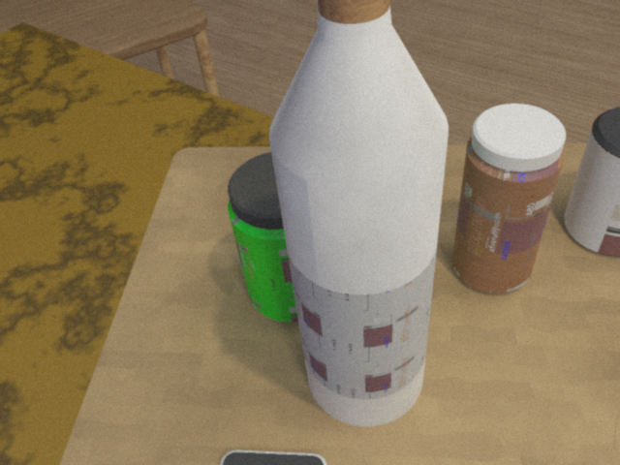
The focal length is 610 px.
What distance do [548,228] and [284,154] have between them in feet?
1.170

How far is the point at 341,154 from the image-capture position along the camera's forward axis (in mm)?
269

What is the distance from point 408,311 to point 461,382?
0.453ft

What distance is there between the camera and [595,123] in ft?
1.593

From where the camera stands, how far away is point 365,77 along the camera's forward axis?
0.257 m

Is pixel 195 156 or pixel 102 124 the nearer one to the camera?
pixel 195 156

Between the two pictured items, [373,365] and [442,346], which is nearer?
[373,365]

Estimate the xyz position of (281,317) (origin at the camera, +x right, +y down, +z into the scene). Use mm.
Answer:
(-23, 69, 498)

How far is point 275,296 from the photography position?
47.9cm

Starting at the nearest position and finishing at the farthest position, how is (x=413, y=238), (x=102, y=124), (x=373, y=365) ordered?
(x=413, y=238) → (x=373, y=365) → (x=102, y=124)

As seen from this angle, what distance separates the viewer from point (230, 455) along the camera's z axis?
0.425m

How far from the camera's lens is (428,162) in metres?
0.279

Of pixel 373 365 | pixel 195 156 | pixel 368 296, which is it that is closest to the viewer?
pixel 368 296

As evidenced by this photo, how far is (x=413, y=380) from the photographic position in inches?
16.48

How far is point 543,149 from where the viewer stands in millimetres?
407

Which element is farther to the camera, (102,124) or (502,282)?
(102,124)

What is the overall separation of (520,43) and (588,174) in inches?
63.69

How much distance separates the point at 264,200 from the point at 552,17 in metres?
1.943

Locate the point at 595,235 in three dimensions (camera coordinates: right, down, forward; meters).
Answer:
(0.241, 0.003, 0.517)

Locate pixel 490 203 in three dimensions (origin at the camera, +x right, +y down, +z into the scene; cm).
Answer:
(13.0, -2.1, 43.9)

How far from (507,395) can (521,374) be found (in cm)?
2.2

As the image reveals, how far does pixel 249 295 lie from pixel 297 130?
0.263 metres

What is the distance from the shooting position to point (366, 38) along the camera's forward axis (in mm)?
251
